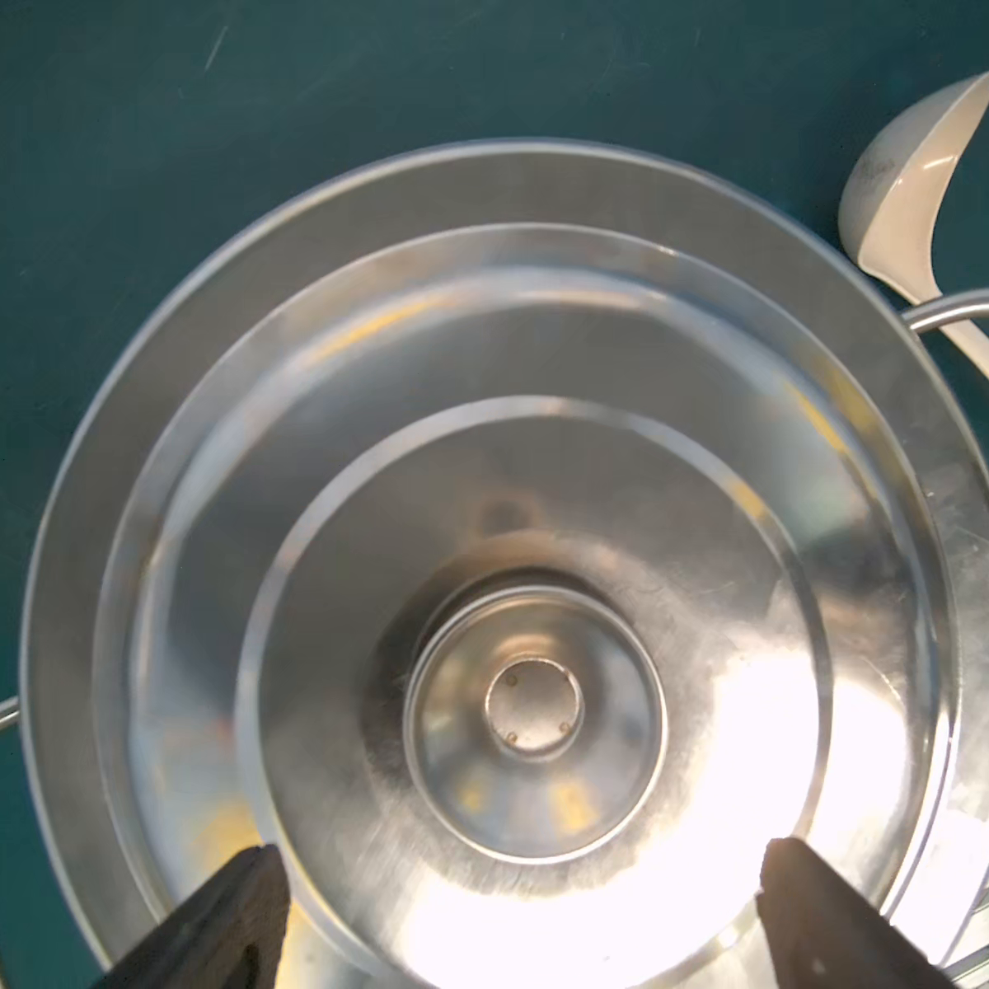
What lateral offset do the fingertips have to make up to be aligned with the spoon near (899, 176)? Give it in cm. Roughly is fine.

right 17

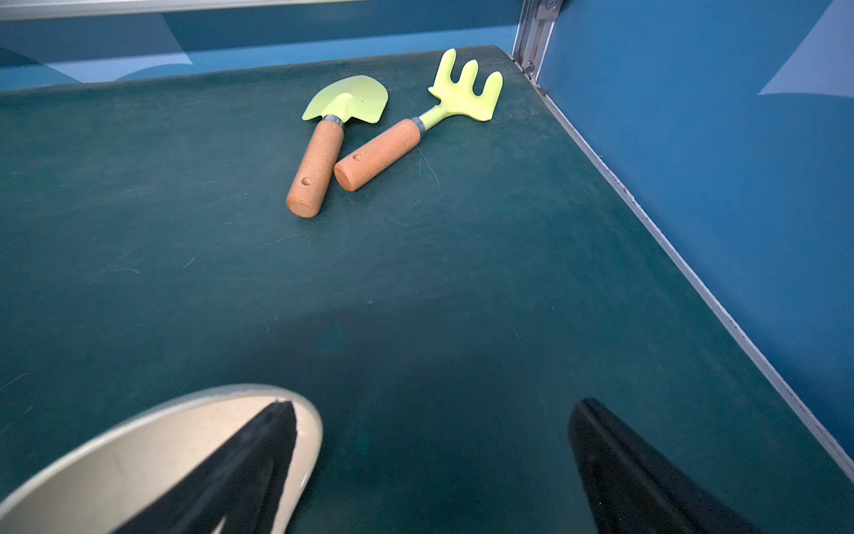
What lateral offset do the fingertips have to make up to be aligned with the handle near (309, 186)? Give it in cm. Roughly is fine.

left 10

